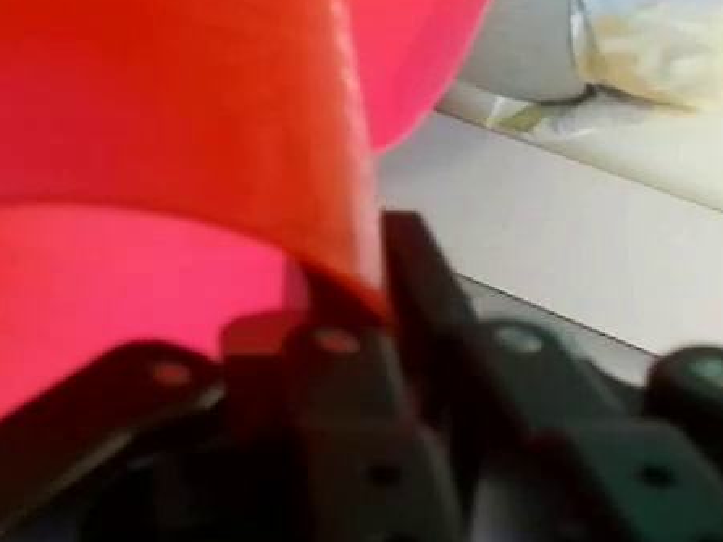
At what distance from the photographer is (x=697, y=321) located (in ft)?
8.482

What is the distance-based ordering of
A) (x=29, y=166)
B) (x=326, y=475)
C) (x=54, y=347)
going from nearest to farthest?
(x=326, y=475) → (x=29, y=166) → (x=54, y=347)

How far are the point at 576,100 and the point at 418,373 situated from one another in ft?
8.807

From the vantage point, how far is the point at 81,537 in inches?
4.16

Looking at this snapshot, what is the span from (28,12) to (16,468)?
6.8cm

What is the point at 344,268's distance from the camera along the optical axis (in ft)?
0.457

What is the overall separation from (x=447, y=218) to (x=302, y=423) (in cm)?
260.8

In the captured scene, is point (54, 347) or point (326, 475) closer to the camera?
point (326, 475)

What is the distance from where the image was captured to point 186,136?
0.134 meters

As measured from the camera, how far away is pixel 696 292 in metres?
2.612

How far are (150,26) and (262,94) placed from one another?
1.6 centimetres

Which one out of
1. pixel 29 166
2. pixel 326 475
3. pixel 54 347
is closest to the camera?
pixel 326 475

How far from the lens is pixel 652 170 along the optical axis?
273.1 cm

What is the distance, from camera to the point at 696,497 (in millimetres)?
103

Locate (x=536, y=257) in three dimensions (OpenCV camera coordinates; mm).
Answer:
(361, -35, 2665)

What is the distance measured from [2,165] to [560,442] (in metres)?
0.066

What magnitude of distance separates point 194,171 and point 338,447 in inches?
1.65

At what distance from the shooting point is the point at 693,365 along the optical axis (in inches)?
5.13

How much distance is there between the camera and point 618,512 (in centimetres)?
10.0

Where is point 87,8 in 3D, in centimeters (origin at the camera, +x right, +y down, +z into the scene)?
(-3.4, -3.3, 14.5)

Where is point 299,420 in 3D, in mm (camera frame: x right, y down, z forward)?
(-6, 13, 108)
